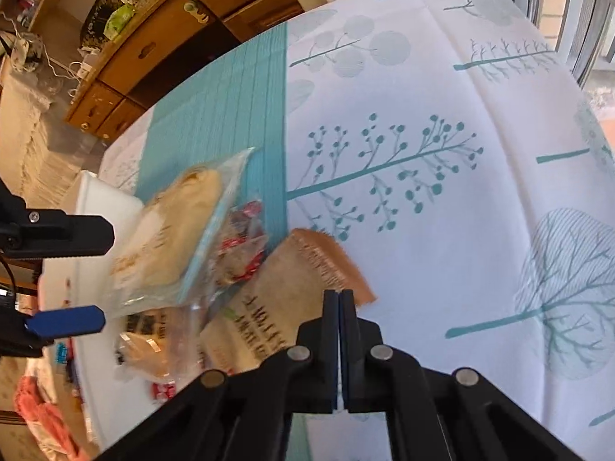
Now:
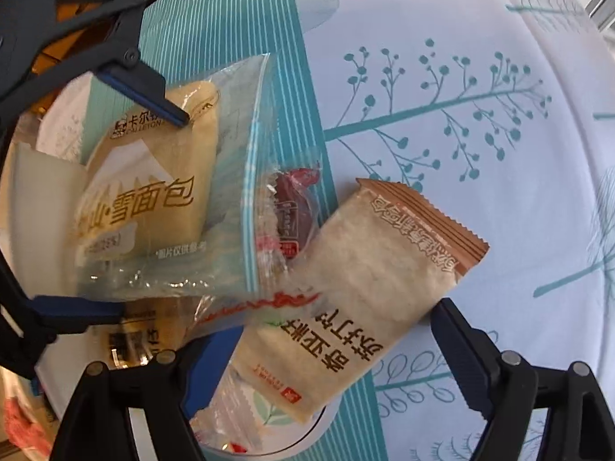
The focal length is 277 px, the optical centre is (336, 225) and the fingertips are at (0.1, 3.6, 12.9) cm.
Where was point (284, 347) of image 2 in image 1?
[234, 336]
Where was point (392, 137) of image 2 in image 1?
[331, 197]
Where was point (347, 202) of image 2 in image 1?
[282, 242]
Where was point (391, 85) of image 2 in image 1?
[337, 155]
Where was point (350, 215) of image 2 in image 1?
[283, 251]
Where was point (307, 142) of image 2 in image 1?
[276, 200]
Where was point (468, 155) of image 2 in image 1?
[388, 210]
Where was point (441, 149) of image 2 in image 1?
[366, 206]
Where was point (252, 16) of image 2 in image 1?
[256, 98]
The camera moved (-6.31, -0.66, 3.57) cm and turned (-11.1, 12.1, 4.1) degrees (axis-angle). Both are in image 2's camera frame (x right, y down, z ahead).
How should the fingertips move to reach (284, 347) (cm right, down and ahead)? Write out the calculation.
Match in image 1: (234, 336)
Lens distortion: too large to triangulate
Depth by eye ≈ 10.3 cm
Right of the camera ≈ -2.1 cm
Down from the camera ≈ 4.9 cm
From the fingertips = (right, down, depth) - fingertips = (-2.1, 4.9, 10.3) - (0.1, 3.6, 12.9) = (-2.2, 1.3, -2.6) cm
Would the fingertips close on that exact spot? maybe
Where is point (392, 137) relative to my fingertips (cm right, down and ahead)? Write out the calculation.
Match in image 1: (331, 197)
Lens distortion: small
Without the rotation = (331, 197) rotated by (11.1, -12.1, -4.1) degrees = (266, 142)
Shift in x = 266 - 392 = -126 px
Pixels from centre = 266 - 336 = -70 px
Depth = (focal length * move right - pixels from centre * move ahead) / shift = (277 * (-6.31) - (-70) * 3.57) / (-126) = (-1747.87 - (-249.9)) / (-126) = -1497.97 / (-126) = 11.9 cm
Right of the camera ≈ 2.5 cm
Down from the camera ≈ -4.0 cm
From the fingertips = (right, down, depth) - fingertips = (2.5, -4.0, 11.9) - (0.1, 3.6, 12.9) = (2.4, -7.6, -1.0) cm
Would the fingertips close on that exact spot? no
